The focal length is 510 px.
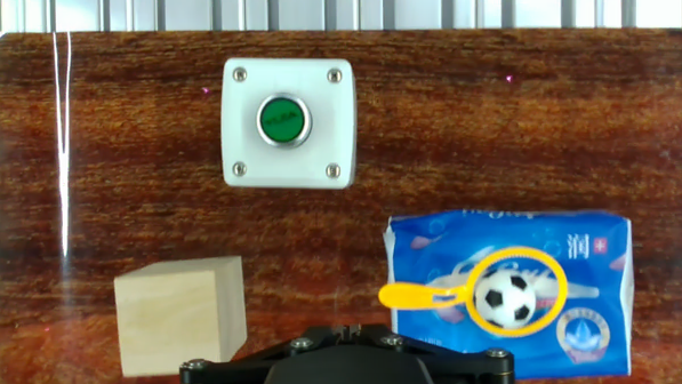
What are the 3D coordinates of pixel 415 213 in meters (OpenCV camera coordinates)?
(0.052, 0.015, 0.358)

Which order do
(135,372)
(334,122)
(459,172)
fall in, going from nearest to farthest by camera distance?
(334,122), (135,372), (459,172)

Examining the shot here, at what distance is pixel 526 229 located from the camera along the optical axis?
1.010ft

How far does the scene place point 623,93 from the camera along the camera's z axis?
34.6cm

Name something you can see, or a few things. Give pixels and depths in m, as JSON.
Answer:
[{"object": "ball", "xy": [506, 297], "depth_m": 0.298}]

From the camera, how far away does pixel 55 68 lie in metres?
0.37

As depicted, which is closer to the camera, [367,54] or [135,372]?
[135,372]

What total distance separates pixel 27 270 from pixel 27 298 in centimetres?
2.1

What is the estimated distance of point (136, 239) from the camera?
0.37m

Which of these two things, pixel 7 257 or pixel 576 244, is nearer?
pixel 576 244

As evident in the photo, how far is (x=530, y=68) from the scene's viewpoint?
0.35 metres

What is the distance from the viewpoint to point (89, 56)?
1.215 ft

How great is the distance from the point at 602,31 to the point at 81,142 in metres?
0.37

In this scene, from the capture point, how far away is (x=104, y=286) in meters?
0.37

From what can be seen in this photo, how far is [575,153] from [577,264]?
0.08 meters

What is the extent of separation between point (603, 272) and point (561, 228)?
37 millimetres

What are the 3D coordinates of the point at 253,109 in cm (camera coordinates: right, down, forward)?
(-4.9, -4.6, 28.7)

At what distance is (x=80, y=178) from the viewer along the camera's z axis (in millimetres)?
373
